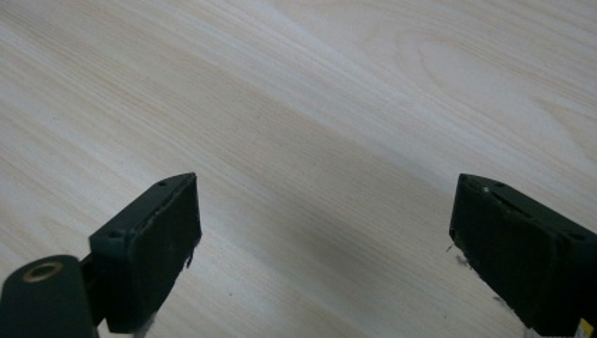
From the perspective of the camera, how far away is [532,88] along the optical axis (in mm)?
163

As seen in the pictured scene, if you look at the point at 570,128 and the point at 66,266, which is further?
the point at 570,128

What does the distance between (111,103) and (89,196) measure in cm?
5.4

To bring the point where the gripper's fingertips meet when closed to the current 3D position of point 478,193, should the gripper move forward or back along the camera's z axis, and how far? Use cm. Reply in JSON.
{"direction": "back", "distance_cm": 3.0}

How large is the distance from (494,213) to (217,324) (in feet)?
0.44

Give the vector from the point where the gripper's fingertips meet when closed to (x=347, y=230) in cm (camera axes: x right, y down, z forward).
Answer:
(1.6, 2.5, 4.3)

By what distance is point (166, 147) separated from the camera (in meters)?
0.17

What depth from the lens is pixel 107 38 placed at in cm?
18.5

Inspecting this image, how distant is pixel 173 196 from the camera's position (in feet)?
0.26

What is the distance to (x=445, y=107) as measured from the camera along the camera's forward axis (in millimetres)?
164

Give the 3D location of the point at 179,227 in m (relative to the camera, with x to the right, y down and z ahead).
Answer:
(-0.032, 0.016, 0.082)

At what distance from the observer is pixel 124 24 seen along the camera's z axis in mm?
186

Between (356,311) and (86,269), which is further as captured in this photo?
(356,311)

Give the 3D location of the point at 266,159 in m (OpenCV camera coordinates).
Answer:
(-0.017, -0.005, 0.165)

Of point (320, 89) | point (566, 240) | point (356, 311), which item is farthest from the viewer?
point (320, 89)

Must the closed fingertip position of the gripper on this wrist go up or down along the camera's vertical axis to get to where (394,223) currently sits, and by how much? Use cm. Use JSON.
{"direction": "down", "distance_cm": 2.1}

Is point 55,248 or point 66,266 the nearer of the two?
point 66,266

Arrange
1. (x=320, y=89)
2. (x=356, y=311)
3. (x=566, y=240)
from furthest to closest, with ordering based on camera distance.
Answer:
(x=320, y=89) > (x=356, y=311) > (x=566, y=240)

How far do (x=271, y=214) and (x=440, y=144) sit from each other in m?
0.10

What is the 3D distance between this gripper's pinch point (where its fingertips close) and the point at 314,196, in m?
0.05

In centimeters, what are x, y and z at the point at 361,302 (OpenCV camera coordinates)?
(3.1, 6.5, 14.9)

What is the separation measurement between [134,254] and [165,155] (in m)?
0.12

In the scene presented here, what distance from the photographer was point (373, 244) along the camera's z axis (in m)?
0.15

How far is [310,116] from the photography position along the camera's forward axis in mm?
168

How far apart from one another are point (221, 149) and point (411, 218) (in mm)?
106

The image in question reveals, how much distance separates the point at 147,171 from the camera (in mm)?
168

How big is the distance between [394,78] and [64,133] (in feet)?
0.63
